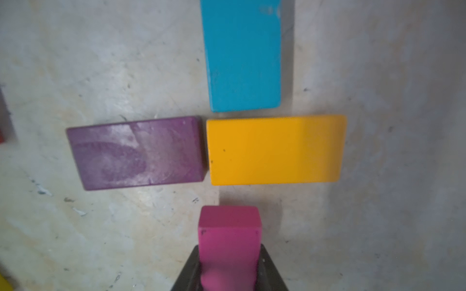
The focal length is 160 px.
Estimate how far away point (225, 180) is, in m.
0.079
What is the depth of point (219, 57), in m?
0.066
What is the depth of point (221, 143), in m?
0.074
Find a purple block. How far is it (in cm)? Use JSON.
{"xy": [149, 152], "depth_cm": 7.6}
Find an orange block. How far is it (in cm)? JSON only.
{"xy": [279, 149], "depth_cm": 7.5}
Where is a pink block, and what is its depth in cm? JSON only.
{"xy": [230, 225], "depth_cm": 7.3}
